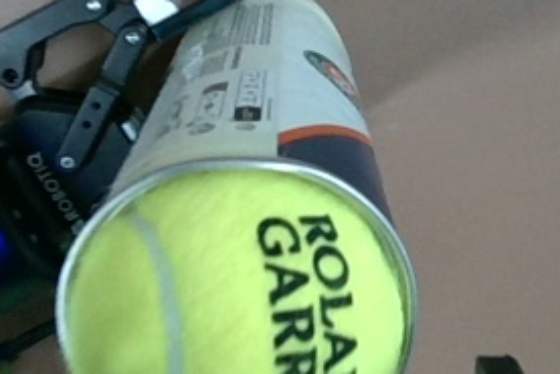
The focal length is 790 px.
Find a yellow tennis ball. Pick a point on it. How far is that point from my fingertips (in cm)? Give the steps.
Where the fingertips would meet: pixel (247, 370), depth ≈ 16.4 cm
Yellow tennis ball: pixel (235, 332), depth ≈ 13.6 cm
Forward = object depth - fingertip depth = 13.6 - 16.4 = -2.8 cm
Right of the fingertips ≈ 0.0 cm
Down from the fingertips ≈ -1.7 cm
Total distance = √(forward² + right² + down²) = √((-2.8)² + 0.0² + (-1.7)²) = 3.3 cm
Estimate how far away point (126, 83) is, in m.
0.31
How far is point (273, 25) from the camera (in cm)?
26.6
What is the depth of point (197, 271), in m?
0.14
